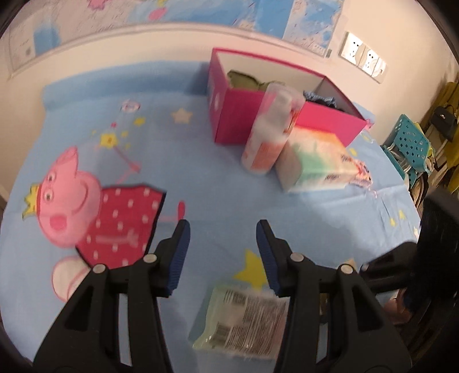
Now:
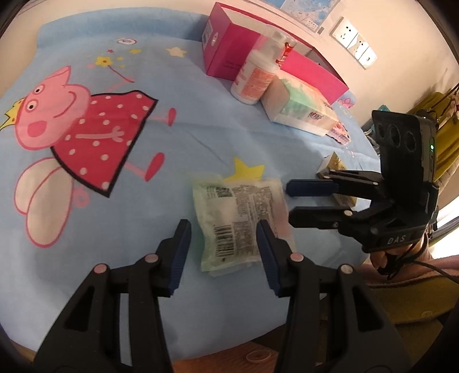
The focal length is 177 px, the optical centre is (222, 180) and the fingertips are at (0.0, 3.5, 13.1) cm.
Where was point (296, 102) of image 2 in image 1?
[309, 173]
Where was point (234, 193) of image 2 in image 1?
[246, 303]
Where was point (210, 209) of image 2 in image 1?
[220, 309]
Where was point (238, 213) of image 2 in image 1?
[243, 319]
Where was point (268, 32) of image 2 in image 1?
[272, 95]
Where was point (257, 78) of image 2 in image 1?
[266, 151]
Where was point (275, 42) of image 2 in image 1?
[281, 108]
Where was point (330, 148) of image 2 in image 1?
[350, 201]
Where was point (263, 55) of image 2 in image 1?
[269, 125]
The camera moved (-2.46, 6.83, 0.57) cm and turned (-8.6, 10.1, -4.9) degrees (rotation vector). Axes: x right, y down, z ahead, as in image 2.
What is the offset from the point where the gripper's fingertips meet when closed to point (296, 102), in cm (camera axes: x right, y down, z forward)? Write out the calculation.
In image 1: (309, 173)
Lens distortion: too large to triangulate
Estimated depth ~ 19.3 cm
Right of the camera ~ 9.3 cm
Down from the camera ~ -9.9 cm
From the fingertips = (right, down, depth) - fingertips = (9.3, -9.9, 19.3) - (0.0, 3.5, 13.1) = (9.3, -13.4, 6.2) cm
Between the fingers? no
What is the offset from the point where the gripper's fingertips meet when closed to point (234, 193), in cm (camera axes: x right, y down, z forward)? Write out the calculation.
In image 1: (246, 303)
Lens distortion: too large to triangulate
Estimated depth ~ 14.2 cm
Right of the camera = (x - centre x) * depth / focal length = (234 - 222) * 14.2 / 177 = 1.0 cm
Down from the camera = (y - centre y) * depth / focal length = (193 - 180) * 14.2 / 177 = 1.0 cm
From the fingertips = (right, down, depth) - fingertips = (1.0, 1.0, 14.2) - (0.0, 3.5, 13.1) = (1.0, -2.5, 1.1) cm
Between the fingers? no
